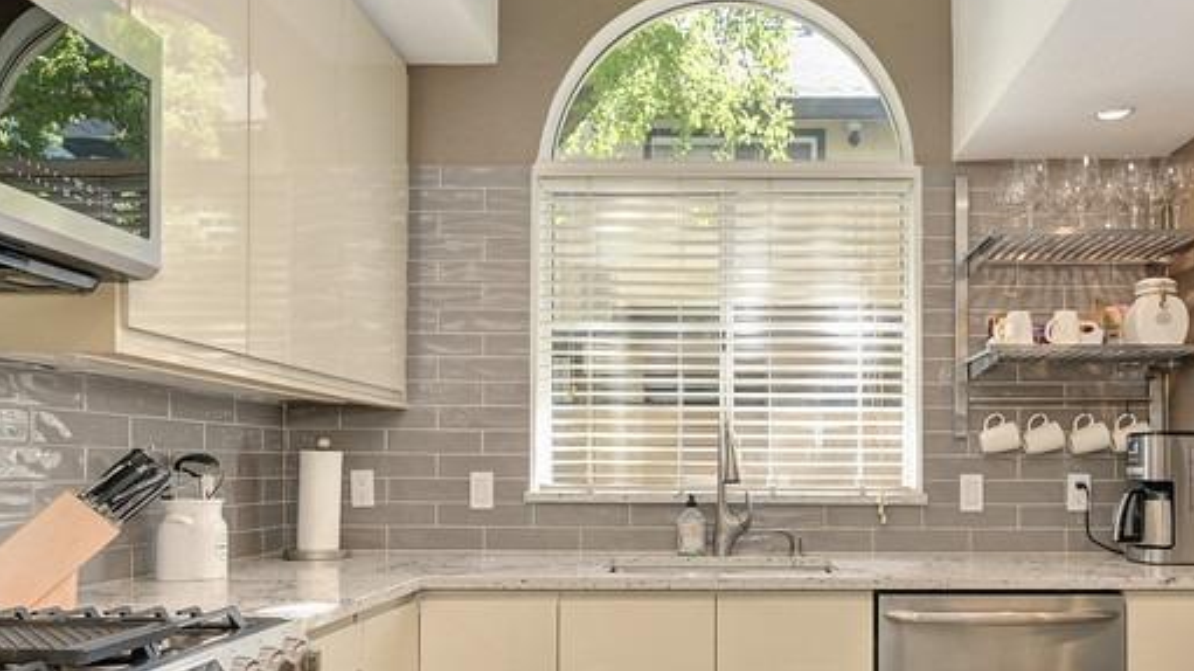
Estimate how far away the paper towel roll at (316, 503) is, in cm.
300.6
